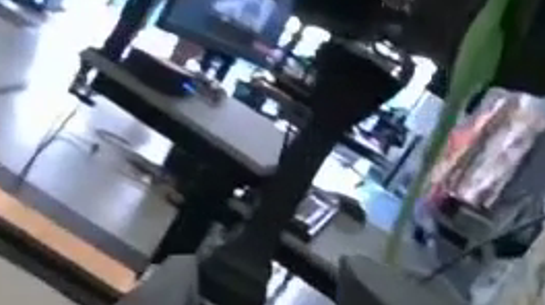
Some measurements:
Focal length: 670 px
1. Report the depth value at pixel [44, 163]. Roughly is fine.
3.2 metres
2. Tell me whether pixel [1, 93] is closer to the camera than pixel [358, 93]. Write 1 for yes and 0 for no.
0
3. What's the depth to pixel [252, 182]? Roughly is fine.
1.2 metres
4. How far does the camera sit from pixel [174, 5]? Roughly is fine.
1.2 metres
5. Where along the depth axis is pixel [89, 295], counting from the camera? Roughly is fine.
0.7 metres
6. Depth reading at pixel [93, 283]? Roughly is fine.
0.8 metres
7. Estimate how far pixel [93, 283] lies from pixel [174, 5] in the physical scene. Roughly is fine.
0.6 metres
